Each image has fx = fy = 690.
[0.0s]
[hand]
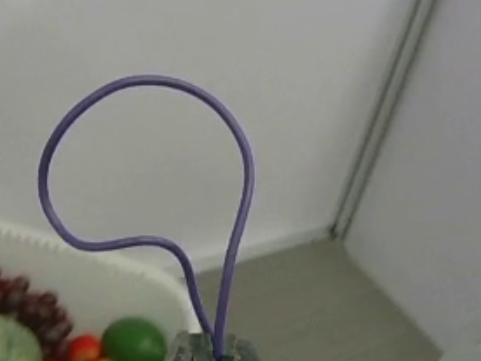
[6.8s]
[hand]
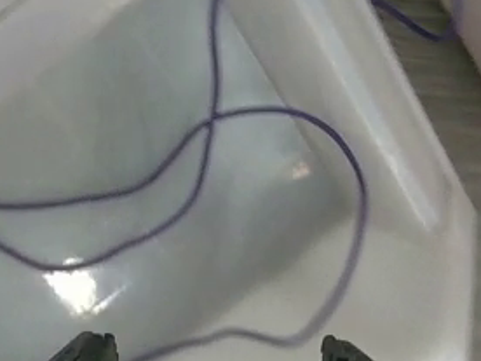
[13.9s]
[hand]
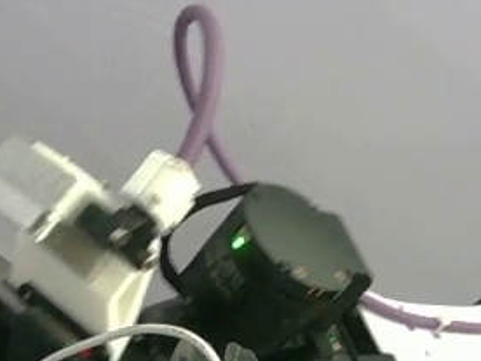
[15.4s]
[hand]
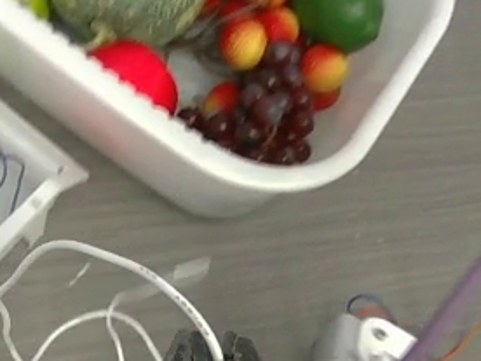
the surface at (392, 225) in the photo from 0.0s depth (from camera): 1.11m.
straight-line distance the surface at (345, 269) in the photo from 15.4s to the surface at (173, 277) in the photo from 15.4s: 0.15m.
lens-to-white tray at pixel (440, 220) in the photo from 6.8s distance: 0.19m.
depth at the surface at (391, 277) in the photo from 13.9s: 0.83m.
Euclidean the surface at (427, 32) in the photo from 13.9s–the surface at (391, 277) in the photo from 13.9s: 0.29m.
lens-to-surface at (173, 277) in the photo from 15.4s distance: 0.52m.
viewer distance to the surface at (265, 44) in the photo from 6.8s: 0.20m.
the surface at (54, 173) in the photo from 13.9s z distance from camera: 0.22m.
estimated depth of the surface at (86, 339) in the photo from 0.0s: 0.77m.
